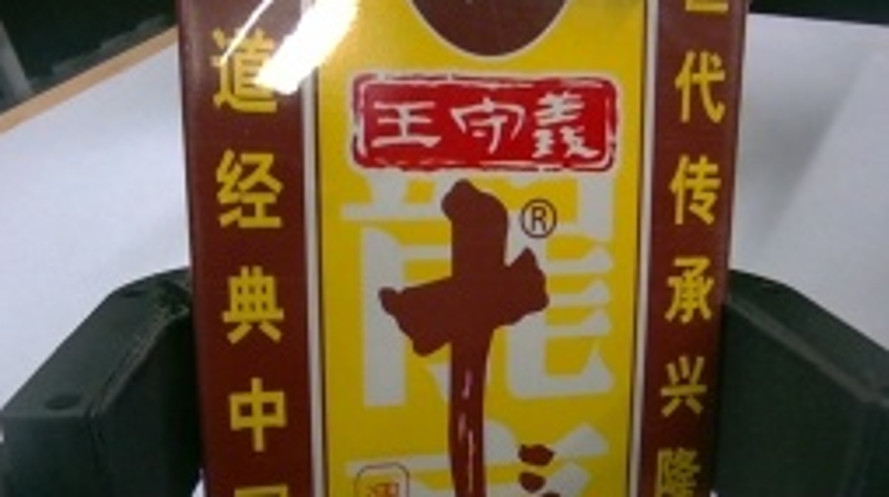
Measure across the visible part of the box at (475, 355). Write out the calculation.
True size ≈ 6.2 cm
Edges: (201, 355), (715, 355)
Size in the image = 715 - 201 = 514 px
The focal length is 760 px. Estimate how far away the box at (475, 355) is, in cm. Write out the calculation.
Depth = focal length · true size / size in the image = 760 · 6.2 / 514 = 9.2 cm
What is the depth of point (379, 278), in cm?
8.6
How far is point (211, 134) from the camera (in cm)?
8.1
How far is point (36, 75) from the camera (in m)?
2.150
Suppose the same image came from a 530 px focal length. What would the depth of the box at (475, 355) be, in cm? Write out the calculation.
Depth = focal length · true size / size in the image = 530 · 6.2 / 514 = 6.4 cm
